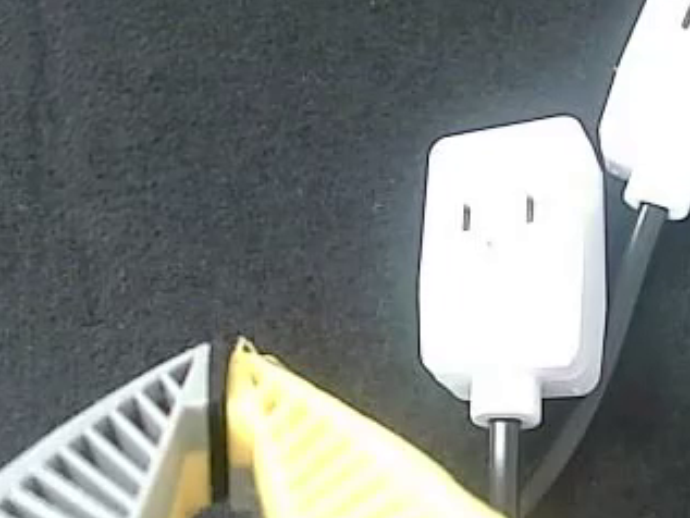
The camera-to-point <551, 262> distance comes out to 176 mm.
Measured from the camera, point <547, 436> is 182 mm away.
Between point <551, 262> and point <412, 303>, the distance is 36 mm.
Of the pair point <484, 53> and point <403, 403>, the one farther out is point <484, 53>.
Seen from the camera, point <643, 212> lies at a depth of 188 mm.
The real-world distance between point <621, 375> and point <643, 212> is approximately 30 mm.
